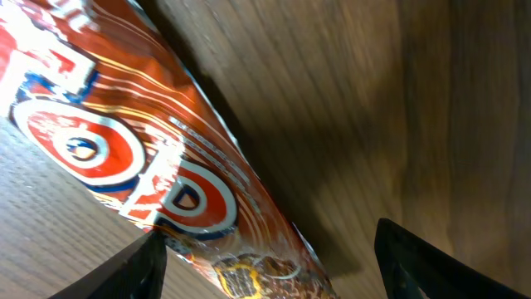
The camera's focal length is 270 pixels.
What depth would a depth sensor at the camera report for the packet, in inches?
~2.9 in
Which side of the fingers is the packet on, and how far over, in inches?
1.7 in left
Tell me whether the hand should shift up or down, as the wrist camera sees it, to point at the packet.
Up
